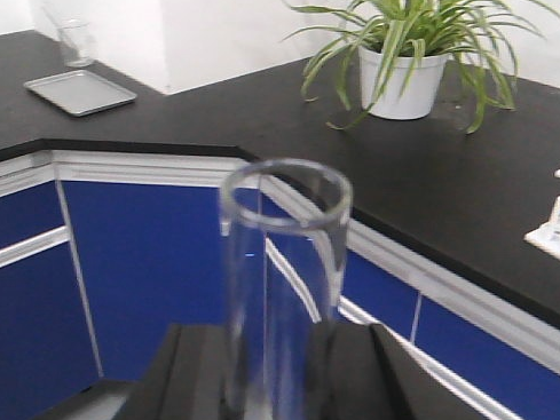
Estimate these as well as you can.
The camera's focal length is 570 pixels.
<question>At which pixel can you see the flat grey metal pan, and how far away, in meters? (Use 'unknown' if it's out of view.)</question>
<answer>(81,94), 1.191 m</answer>
